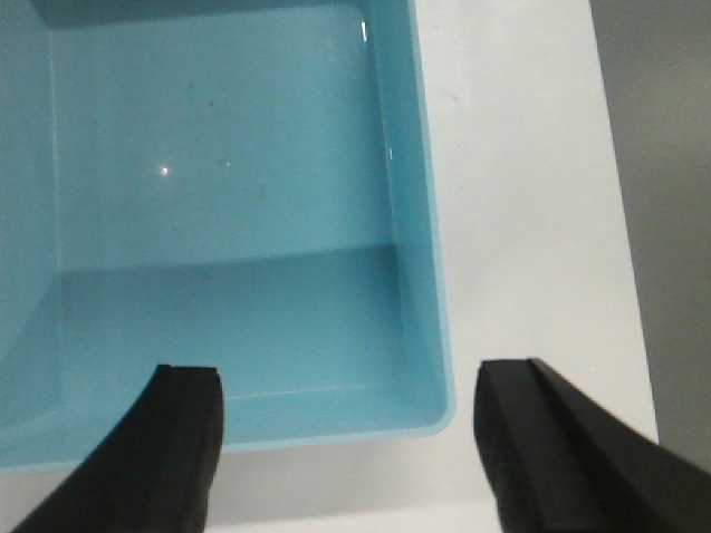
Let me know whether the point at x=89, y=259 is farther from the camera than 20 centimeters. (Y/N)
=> Y
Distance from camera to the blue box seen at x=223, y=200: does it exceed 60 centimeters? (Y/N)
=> N
